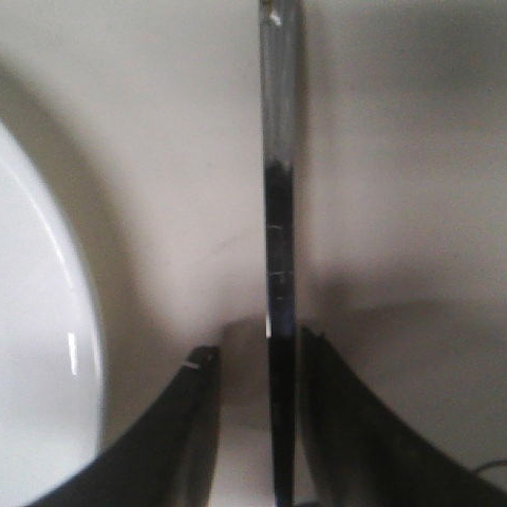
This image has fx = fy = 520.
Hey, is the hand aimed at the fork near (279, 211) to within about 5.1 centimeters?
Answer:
yes
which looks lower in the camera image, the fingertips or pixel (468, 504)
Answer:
pixel (468, 504)
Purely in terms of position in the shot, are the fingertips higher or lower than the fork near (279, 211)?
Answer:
lower
